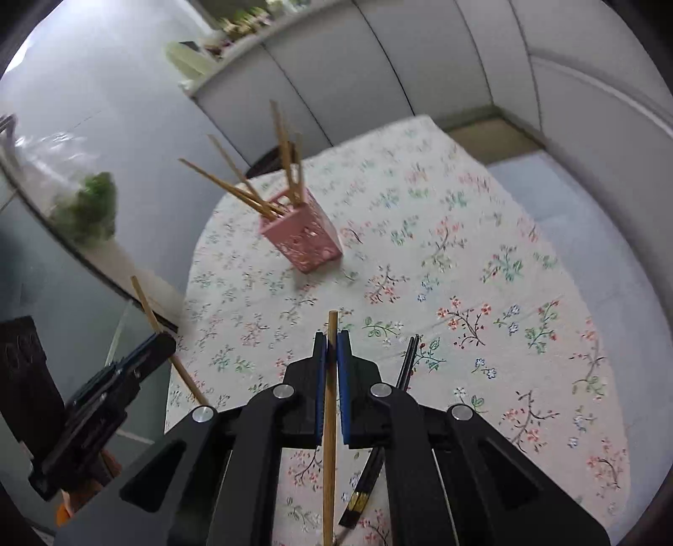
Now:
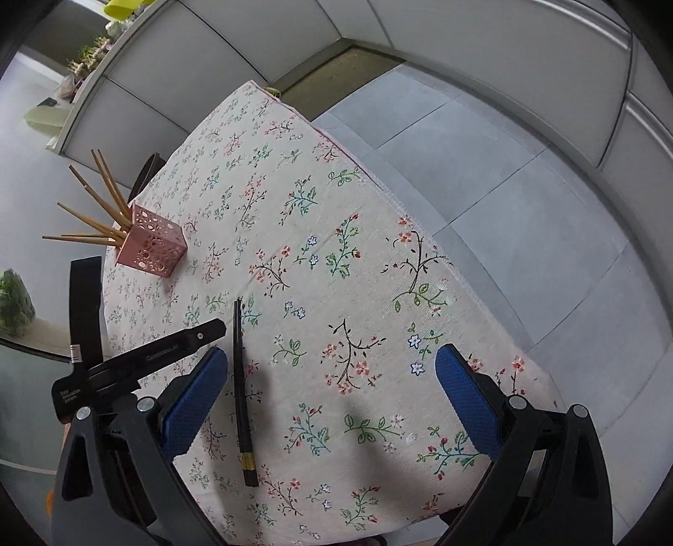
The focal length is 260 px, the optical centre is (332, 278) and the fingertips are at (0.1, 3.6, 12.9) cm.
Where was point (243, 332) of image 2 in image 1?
[414, 371]
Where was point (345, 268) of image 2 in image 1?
[542, 346]
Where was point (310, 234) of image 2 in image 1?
[513, 303]
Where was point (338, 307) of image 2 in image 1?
[529, 378]
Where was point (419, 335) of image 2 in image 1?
[582, 416]
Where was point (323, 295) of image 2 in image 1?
[517, 364]
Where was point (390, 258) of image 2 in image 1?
[577, 348]
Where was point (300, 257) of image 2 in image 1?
[501, 321]
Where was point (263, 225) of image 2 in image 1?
[461, 274]
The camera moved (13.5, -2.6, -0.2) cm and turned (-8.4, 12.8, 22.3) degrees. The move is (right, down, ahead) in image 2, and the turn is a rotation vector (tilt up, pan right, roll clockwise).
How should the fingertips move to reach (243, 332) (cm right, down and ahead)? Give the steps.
Match in image 1: (414, 371)
Lens distortion: too large to triangulate
Estimated depth: about 24.5 cm
Right of the camera: about -8.8 cm
Down from the camera: about 5.4 cm
From the fingertips = (right, down, depth) - fingertips = (-8.8, 5.4, 24.5) - (0.1, 3.6, 12.9) = (-8.9, 1.8, 11.6) cm
Between the fingers? no
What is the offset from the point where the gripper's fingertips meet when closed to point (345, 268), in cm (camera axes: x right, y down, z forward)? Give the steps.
Match in image 1: (542, 346)
Lens distortion: too large to triangulate
Estimated depth: about 20.6 cm
Right of the camera = (x - centre x) * depth / focal length = (345 - 332) * 20.6 / 260 = 1.0 cm
Down from the camera = (y - centre y) * depth / focal length = (268 - 278) * 20.6 / 260 = -0.8 cm
From the fingertips = (right, down, depth) - fingertips = (1.0, -0.8, 20.6) - (0.1, 3.6, 12.9) = (0.9, -4.4, 7.7) cm
Between the fingers? no
